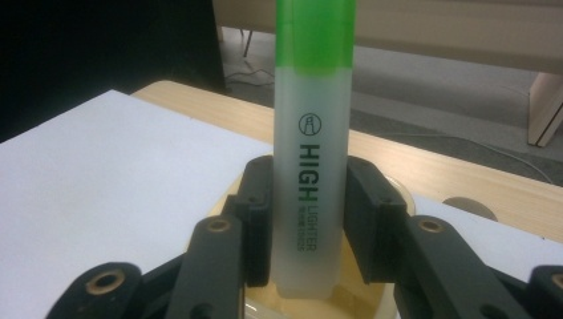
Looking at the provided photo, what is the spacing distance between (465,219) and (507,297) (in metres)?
0.24

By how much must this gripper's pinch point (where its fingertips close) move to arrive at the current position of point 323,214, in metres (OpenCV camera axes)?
(0.004, 0.011, -0.022)

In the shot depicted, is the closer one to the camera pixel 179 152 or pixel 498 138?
pixel 179 152

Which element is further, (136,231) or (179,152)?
(179,152)

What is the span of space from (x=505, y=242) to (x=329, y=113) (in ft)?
0.78

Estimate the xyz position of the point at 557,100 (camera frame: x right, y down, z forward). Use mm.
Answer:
(1221, -261, 1271)

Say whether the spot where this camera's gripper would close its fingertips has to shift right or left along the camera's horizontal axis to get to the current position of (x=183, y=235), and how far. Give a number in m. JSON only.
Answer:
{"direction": "left", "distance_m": 0.095}

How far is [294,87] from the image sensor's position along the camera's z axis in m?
0.08

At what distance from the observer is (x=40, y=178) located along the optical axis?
0.33 m

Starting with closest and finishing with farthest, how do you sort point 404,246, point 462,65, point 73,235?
1. point 404,246
2. point 73,235
3. point 462,65

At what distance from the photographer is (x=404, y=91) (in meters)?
1.79

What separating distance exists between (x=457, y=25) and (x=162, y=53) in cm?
120.7

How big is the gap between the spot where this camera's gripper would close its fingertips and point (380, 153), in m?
0.27

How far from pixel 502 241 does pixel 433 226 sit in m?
0.22

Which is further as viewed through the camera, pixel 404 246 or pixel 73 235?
pixel 73 235

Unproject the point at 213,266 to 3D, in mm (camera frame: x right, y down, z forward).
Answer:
(-13, 21, 57)

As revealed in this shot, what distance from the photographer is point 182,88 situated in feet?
1.72

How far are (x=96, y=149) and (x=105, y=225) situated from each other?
0.13 m

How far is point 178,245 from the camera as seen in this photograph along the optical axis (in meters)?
0.25

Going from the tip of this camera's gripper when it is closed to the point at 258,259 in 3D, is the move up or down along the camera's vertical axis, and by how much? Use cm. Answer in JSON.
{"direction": "down", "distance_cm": 2.0}

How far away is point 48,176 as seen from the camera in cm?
32.8

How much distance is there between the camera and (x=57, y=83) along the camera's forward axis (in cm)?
74.5

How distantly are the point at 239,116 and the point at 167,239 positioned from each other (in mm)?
236

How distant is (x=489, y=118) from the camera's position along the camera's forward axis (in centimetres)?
152.7

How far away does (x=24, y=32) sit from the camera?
66.2 centimetres

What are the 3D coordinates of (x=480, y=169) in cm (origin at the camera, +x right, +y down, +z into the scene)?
(22.5, 1.2, 32.5)

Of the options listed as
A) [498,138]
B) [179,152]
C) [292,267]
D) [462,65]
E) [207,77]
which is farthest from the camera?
[462,65]
